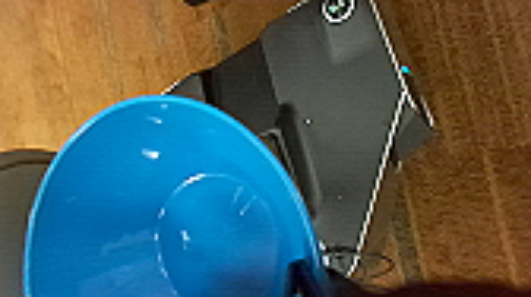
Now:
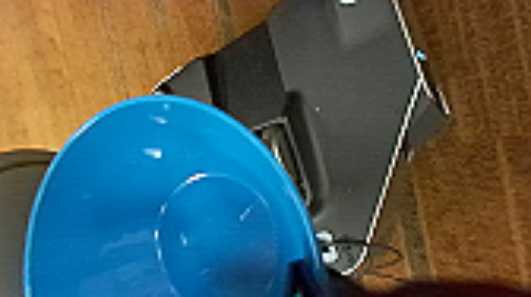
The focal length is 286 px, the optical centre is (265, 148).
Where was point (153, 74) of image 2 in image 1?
[151, 89]
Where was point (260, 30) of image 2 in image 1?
[255, 46]
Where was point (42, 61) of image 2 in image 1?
[43, 77]
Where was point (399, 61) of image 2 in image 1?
[385, 76]
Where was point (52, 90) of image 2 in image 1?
[51, 105]
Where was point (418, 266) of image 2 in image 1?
[412, 278]
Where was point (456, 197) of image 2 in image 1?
[446, 207]
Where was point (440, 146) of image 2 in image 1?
[430, 159]
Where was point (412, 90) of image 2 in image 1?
[396, 102]
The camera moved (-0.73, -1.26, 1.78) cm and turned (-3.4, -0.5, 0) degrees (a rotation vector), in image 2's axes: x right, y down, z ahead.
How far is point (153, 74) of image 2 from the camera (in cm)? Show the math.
Same point in image 1: (151, 89)
Lens distortion: small
With the camera's turn undone = (151, 89) rotated by (3.4, 0.5, 0) degrees = (152, 71)
Shift in y = 71 − 74 = -3 px, too small to triangulate
Estimated depth ≈ 115.6 cm
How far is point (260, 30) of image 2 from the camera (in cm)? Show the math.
Same point in image 1: (255, 46)
Lens distortion: small
With the camera's turn undone = (255, 46) rotated by (3.4, 0.5, 0) degrees = (257, 26)
Shift in y = 26 − 30 = -4 px, too small to triangulate
Estimated depth ≈ 63.3 cm
